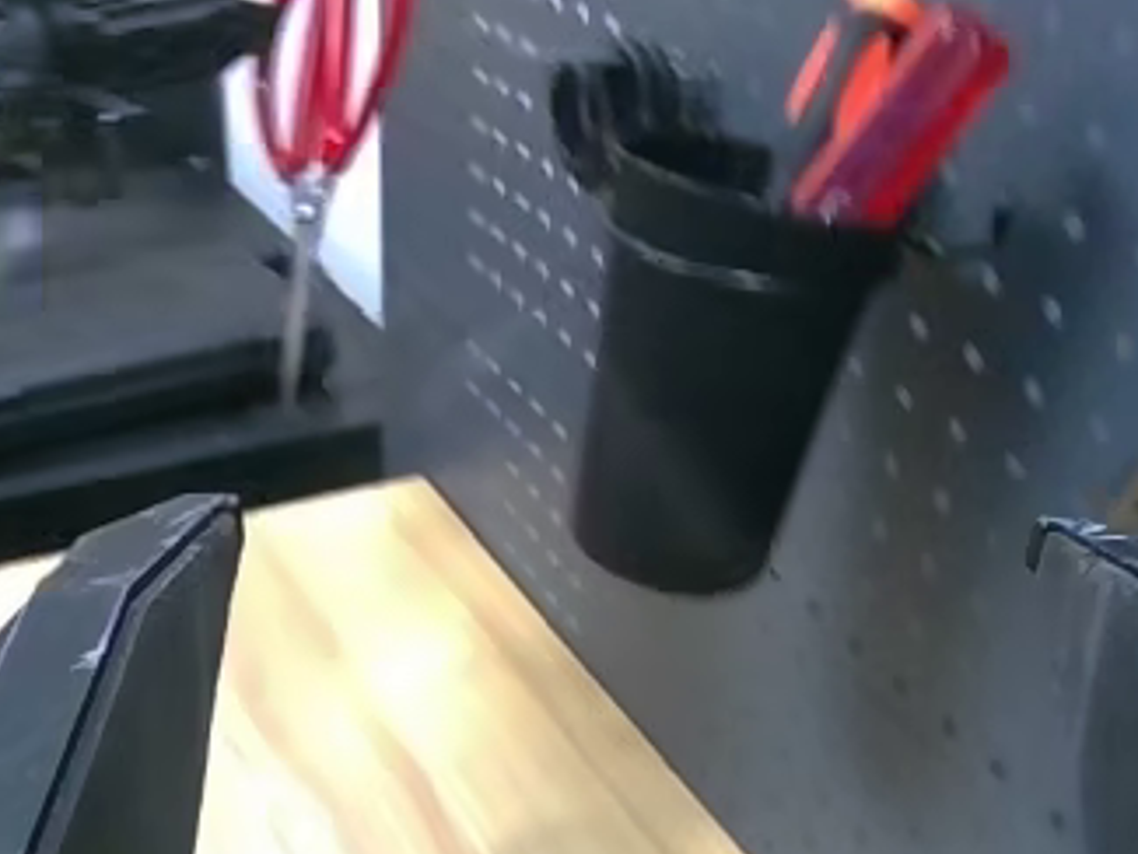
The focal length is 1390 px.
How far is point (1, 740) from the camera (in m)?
0.088
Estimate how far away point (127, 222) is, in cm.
141.6
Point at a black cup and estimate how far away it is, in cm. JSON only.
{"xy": [737, 302], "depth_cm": 34.3}
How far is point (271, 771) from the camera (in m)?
0.613
